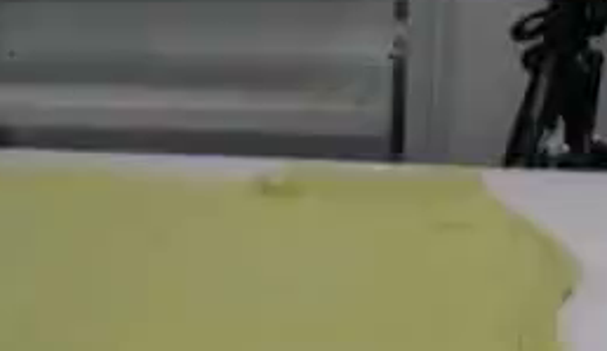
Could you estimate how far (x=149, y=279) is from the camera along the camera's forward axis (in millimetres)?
478

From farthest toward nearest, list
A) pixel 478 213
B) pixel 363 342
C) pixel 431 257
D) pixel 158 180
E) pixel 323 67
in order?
pixel 323 67 > pixel 158 180 > pixel 478 213 > pixel 431 257 > pixel 363 342

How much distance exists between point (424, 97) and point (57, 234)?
110.4 cm

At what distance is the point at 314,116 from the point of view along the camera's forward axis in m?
1.149

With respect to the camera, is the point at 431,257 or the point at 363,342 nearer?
the point at 363,342

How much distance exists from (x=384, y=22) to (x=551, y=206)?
91.9 cm

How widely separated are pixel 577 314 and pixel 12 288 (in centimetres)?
33.3

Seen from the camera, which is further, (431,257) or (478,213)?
(478,213)

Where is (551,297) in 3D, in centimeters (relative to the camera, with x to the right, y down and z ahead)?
(13.9, 6.9, 43.0)

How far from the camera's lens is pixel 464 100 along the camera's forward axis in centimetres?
161.3

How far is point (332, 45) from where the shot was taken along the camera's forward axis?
1.491 metres

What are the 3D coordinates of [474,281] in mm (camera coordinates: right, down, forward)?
(101, 63, 457)

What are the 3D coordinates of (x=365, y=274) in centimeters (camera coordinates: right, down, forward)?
(3.8, 6.1, 47.3)

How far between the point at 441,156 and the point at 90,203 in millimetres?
1126

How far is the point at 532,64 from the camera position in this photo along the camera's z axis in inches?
46.10

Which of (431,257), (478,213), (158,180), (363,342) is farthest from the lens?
(158,180)

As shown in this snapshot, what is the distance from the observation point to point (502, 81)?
158.5cm

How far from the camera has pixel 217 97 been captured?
1242 millimetres

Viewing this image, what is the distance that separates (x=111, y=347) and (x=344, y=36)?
1.147 meters

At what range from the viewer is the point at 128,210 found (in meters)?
0.595

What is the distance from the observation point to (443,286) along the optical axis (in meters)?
0.453

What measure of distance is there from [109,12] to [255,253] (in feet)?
3.865
